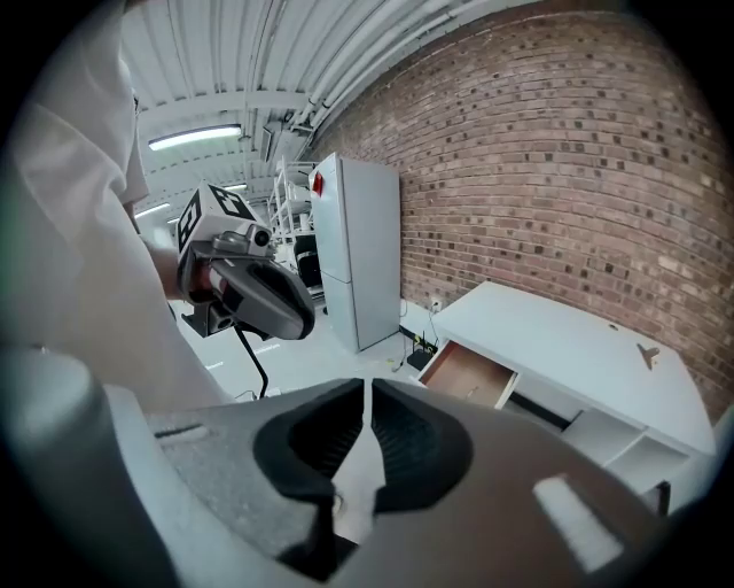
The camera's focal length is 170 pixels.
From the tall white cabinet at column 356, row 248 to pixel column 225, row 362 it is 5.5 ft.
The estimated depth of the tall white cabinet at column 356, row 248 from the camera is 3.9 ft.
The distance from pixel column 496, row 247 to pixel column 461, row 294 is 1.3 ft.
For pixel column 225, row 362 versus pixel column 461, row 294, the deeper object is pixel column 225, row 362.
Seen from the camera, pixel column 353, row 345 lies at a depth of 4.8 ft.
The distance between the lens and pixel column 496, row 247 is 2.8 ft.
Depth comparison of pixel column 460, row 289 and pixel column 264, row 160: the farther is pixel column 264, row 160.
